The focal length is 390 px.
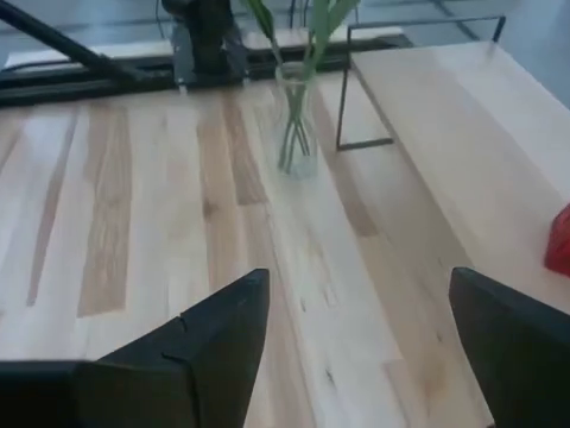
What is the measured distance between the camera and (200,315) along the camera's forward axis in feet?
0.251

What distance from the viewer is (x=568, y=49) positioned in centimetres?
245.2

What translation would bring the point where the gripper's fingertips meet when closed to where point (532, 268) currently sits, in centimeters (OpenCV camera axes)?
(15.5, 2.0, 15.0)

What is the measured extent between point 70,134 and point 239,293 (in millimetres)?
618

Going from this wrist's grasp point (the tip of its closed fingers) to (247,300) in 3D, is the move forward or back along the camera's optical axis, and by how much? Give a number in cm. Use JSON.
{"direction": "back", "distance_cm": 2.2}

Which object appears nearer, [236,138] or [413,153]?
[413,153]

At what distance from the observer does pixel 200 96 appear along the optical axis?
0.663 m

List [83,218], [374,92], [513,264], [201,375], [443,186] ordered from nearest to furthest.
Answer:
1. [201,375]
2. [513,264]
3. [443,186]
4. [374,92]
5. [83,218]

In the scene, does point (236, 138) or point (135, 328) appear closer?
point (135, 328)

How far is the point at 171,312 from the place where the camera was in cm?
41.2

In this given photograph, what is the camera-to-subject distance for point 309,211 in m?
0.493

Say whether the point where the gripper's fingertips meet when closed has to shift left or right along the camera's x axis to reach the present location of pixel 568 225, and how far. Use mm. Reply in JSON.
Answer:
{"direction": "right", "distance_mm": 176}

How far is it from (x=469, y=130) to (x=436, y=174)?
0.076 metres

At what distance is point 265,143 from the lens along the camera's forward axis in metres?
0.581

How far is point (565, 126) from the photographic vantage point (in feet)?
1.169

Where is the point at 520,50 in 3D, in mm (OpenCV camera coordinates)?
(1601, -1113, 2458)

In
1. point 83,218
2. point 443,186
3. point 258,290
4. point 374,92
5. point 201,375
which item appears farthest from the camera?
point 83,218

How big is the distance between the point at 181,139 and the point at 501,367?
571 millimetres

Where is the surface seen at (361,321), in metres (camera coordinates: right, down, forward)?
(0.080, 0.111, 0.393)

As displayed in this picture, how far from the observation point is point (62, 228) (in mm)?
490

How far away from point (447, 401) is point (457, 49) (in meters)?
0.400

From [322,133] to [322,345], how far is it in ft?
1.087

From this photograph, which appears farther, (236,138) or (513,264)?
(236,138)

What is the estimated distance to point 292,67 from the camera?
44.8 centimetres

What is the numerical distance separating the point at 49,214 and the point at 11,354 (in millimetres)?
178

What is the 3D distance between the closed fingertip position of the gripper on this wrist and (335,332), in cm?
29.9

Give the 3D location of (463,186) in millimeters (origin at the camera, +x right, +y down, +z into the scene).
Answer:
(151, -24, 311)
